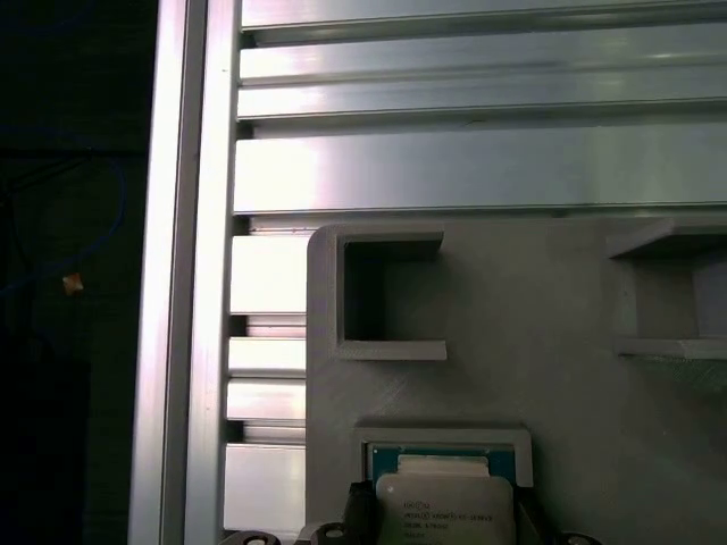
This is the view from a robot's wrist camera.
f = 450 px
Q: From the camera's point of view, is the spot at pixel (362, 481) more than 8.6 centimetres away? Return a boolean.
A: true
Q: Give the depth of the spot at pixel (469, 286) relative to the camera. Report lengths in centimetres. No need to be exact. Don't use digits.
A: sixteen centimetres
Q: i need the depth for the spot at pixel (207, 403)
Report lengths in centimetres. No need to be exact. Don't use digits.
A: seventeen centimetres
